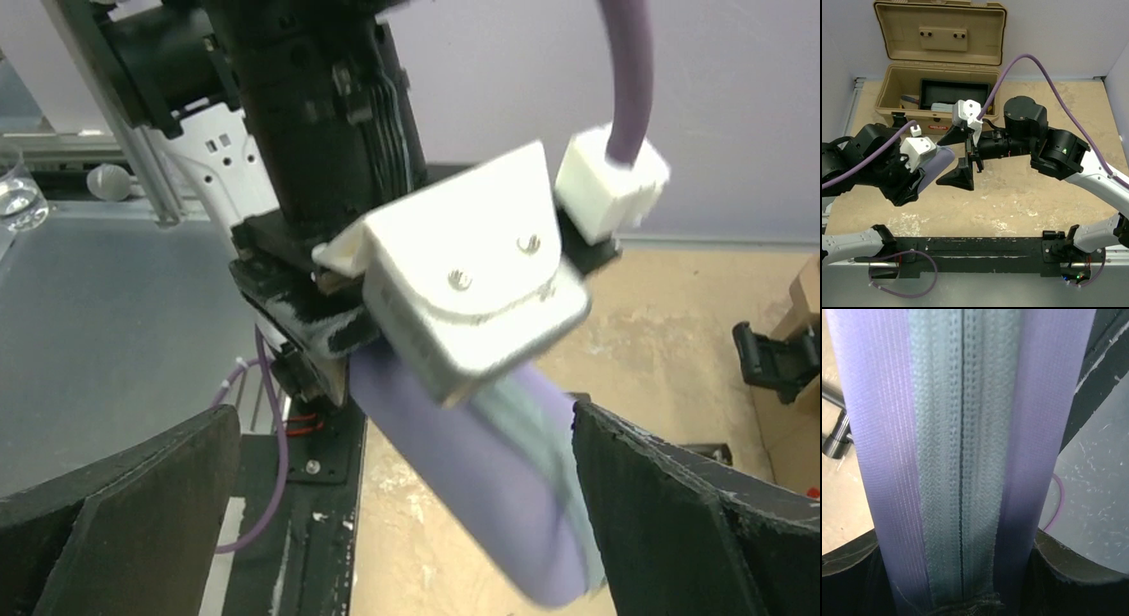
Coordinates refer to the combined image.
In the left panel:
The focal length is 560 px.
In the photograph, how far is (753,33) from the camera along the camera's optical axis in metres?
0.56

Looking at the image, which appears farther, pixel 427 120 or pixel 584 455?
pixel 427 120

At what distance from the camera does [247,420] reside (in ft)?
1.96

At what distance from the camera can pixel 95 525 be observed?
0.256 feet

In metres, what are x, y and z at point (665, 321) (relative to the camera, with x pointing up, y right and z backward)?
(-0.016, 0.303, -0.657)

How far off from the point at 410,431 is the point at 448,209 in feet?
0.34

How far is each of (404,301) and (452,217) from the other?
2.2cm

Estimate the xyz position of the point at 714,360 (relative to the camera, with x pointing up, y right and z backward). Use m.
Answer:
(-0.060, 0.346, -0.624)

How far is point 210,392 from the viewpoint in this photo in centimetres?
62.2

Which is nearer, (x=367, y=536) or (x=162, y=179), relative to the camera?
(x=367, y=536)

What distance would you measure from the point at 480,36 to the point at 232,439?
1.838 feet

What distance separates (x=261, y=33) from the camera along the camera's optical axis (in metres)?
0.17

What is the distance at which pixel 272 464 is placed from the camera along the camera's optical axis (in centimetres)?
56.7

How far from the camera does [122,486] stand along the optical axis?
0.09 m

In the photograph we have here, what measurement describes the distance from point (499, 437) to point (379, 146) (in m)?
0.10

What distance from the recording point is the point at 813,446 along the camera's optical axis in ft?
1.54

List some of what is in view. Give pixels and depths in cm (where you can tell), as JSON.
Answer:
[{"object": "glass beaker", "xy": [0, 180]}, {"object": "case", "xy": [486, 488], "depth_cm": 17.7}]

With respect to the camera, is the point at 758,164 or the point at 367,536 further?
the point at 758,164
